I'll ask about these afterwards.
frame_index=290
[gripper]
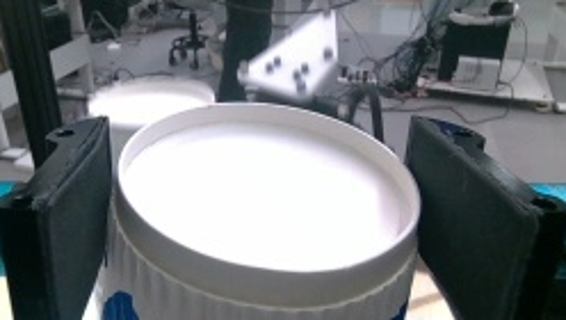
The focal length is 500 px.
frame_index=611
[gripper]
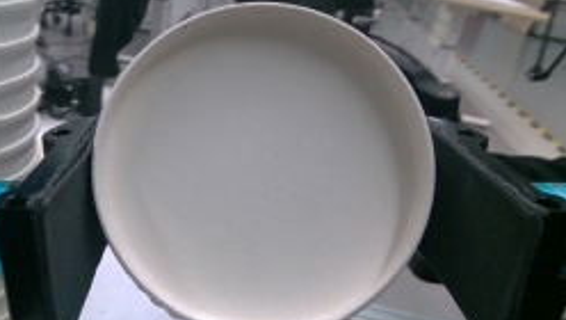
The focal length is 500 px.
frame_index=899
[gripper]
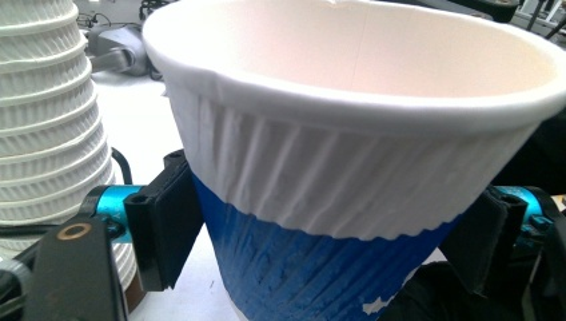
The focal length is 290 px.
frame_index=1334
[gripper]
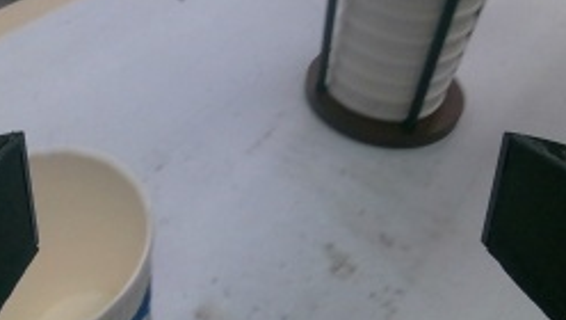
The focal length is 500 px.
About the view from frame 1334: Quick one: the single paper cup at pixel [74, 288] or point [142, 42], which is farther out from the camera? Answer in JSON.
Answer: {"answer": "point [142, 42]"}
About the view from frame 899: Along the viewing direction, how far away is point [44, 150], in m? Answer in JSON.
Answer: {"answer_m": 0.15}
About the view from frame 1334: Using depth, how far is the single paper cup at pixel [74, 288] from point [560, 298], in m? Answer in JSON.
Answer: {"answer_m": 0.21}
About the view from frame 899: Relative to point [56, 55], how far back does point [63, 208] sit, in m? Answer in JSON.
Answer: {"answer_m": 0.03}
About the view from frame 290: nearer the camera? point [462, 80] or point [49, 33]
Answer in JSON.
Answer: {"answer": "point [49, 33]"}
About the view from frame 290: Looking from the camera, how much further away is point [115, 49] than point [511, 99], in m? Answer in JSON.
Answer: {"answer_m": 0.69}
